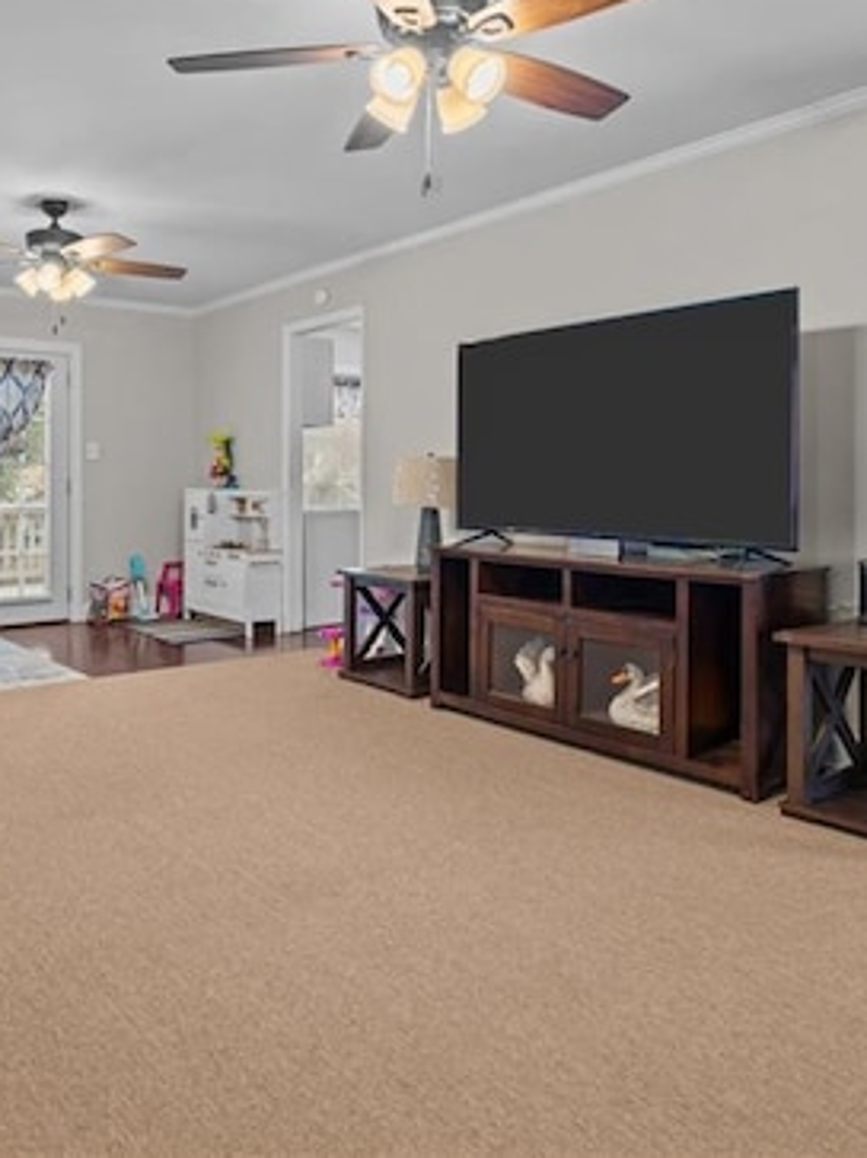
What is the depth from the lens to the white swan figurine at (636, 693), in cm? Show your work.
Opposite edges: (633, 662), (633, 730)
Real size parallel to the image plane ≈ 26.0 cm
Apparent size = 730 − 662 = 68 px
Focal length ≈ 980 px
Depth = focal length × real size / apparent size = 980 × 26.0 / 68 = 374.7 cm
